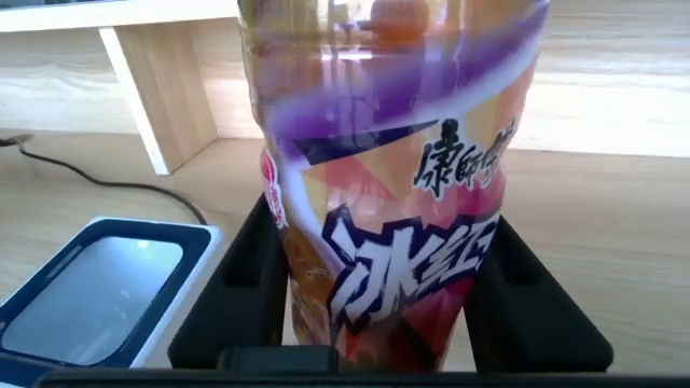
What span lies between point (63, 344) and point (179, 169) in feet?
0.888

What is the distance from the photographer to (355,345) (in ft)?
0.286

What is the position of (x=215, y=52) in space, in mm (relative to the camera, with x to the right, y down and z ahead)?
(-135, -153, 373)

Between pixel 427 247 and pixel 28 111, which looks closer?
pixel 427 247

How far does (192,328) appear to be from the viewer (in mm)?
70

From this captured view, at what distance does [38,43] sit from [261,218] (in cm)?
54.4

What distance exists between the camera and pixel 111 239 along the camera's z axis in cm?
17.6

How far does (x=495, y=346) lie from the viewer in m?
0.078

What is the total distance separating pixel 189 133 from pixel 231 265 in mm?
352

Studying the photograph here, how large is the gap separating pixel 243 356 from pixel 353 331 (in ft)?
0.103

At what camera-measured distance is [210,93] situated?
1.332ft

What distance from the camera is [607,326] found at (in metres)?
0.192

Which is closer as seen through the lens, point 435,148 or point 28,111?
point 435,148

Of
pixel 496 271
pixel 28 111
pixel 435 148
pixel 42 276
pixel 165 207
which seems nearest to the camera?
pixel 435 148

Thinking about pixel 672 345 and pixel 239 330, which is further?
pixel 672 345

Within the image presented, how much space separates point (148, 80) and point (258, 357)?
358 mm

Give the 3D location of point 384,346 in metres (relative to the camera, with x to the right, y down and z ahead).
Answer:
(0.011, 0.038, 0.086)

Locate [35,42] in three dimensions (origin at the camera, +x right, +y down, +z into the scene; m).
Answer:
(-0.394, -0.196, 0.448)

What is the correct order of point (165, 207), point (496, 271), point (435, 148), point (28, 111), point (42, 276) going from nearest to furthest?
1. point (435, 148)
2. point (496, 271)
3. point (42, 276)
4. point (165, 207)
5. point (28, 111)

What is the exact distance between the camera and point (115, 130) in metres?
0.494

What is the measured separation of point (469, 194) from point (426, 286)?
2.3 cm

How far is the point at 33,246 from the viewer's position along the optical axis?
29.6 centimetres

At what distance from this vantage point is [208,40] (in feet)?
1.208
